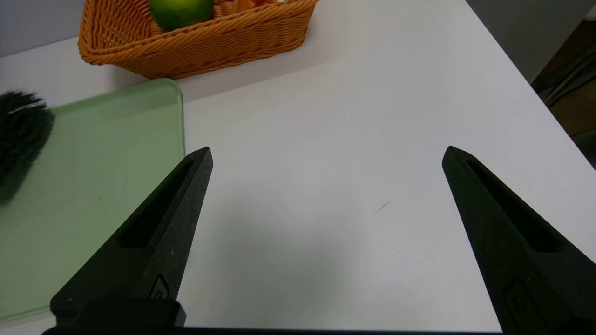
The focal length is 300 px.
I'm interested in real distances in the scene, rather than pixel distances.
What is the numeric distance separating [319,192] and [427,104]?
0.531ft

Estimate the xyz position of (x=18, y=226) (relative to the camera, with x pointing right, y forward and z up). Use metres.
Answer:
(-0.326, 0.347, -0.066)

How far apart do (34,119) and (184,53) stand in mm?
215

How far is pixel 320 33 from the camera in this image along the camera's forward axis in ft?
1.375

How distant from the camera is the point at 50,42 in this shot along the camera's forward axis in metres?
0.497

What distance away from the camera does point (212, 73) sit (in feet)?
1.357

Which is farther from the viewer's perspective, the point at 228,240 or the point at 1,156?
the point at 1,156

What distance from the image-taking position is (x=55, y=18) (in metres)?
0.466

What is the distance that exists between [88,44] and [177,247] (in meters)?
0.368

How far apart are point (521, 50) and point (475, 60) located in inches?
21.41

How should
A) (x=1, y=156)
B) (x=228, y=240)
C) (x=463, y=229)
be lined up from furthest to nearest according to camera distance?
(x=1, y=156) > (x=228, y=240) > (x=463, y=229)

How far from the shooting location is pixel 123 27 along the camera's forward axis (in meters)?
0.412

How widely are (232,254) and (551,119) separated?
36.0 cm

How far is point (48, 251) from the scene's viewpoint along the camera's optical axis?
32.8 cm

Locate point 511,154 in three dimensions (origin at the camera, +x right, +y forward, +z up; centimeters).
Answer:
(21.4, 30.5, 1.6)

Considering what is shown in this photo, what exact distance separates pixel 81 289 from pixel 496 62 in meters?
0.434

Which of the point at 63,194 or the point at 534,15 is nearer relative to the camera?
the point at 63,194

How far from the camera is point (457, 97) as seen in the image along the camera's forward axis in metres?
0.343

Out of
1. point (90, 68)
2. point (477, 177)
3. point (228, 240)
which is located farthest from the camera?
point (90, 68)

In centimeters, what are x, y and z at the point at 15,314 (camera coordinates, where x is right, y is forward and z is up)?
(-28.6, 30.2, -14.6)

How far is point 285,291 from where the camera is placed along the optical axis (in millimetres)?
278

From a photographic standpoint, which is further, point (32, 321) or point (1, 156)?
point (1, 156)

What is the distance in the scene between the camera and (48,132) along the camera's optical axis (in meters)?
0.402
